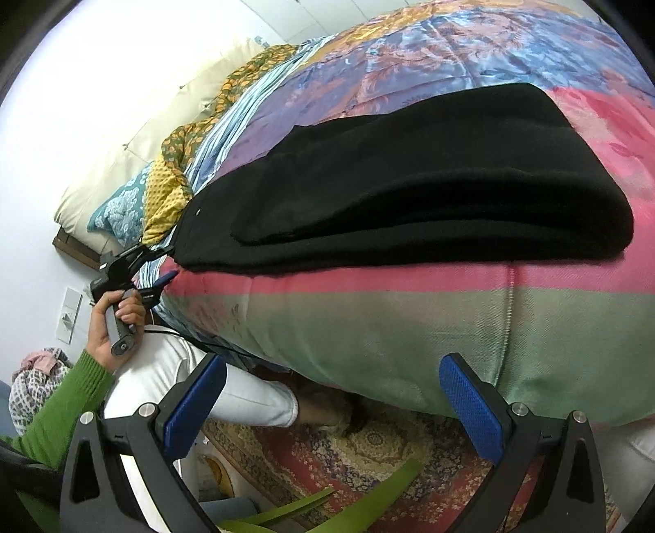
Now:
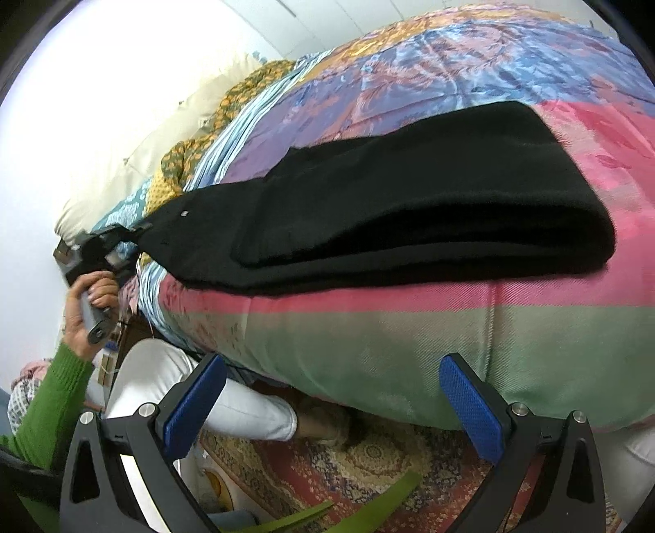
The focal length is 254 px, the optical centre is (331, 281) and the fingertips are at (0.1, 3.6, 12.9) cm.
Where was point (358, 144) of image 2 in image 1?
[365, 122]
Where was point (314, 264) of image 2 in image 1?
[316, 242]
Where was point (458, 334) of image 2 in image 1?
[473, 317]
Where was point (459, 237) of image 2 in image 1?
[470, 215]
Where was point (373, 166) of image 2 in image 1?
[381, 143]
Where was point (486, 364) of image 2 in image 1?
[503, 350]
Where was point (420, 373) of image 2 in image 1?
[429, 358]
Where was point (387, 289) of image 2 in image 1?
[393, 268]
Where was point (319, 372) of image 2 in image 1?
[323, 357]
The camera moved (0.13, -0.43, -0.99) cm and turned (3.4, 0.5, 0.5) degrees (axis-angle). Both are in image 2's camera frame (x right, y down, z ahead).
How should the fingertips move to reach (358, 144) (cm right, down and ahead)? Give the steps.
Same point in image 1: (365, 122)
Lens distortion: too large to triangulate
Depth ≈ 25.8 cm
Right of the camera ≈ 3.1 cm
Down from the camera ≈ -15.5 cm
From the fingertips = (right, down, depth) - fingertips = (3.1, -15.5, 25.8) - (0.1, 3.6, 12.9) = (3.0, -19.1, 12.9) cm
If I closed now, would that point be between the fingertips? no
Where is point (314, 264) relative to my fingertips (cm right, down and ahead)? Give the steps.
Same point in image 1: (316, 242)
Lens distortion: small
Corrected for the turn = (316, 242) rotated by (-3.4, -0.5, -0.5) degrees = (314, 257)
Parallax in y = 257 - 264 = -7 px, too small to triangulate
Depth ≈ 19.7 cm
Right of the camera = (x - centre x) * depth / focal length = (314 - 331) * 19.7 / 254 = -1.3 cm
Down from the camera = (y - centre y) * depth / focal length = (264 - 281) * 19.7 / 254 = -1.3 cm
From the fingertips = (right, down, depth) - fingertips = (-1.3, -1.3, 19.7) - (0.1, 3.6, 12.9) = (-1.4, -4.9, 6.8) cm
If I closed now, would that point be between the fingertips? no
